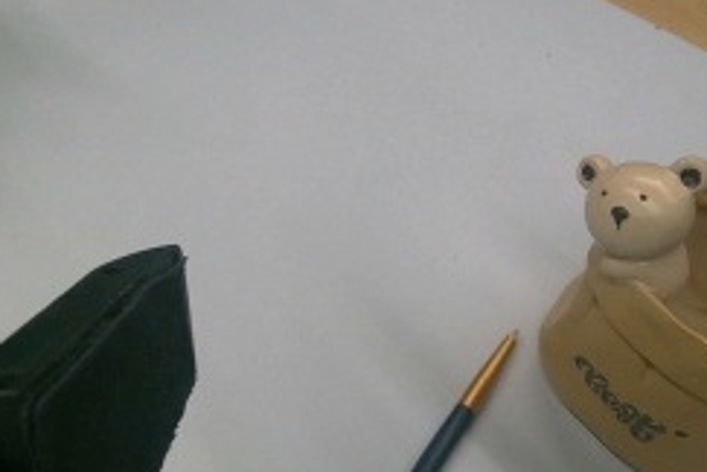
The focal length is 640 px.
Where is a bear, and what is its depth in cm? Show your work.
Pixel: (638, 193)
Opposite edges: (644, 164), (644, 284)
Apparent size = 284 - 164 = 120 px
Actual size ≈ 3.2 cm
Distance = focal length · actual size / apparent size = 640 · 3.2 / 120 = 17.1 cm
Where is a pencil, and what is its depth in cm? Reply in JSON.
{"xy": [449, 432], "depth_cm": 21.7}
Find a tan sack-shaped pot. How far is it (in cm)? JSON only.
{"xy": [638, 348], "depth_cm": 17.7}
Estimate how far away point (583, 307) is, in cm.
19.8
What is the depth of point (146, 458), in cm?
7.7
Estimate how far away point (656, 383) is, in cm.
17.8
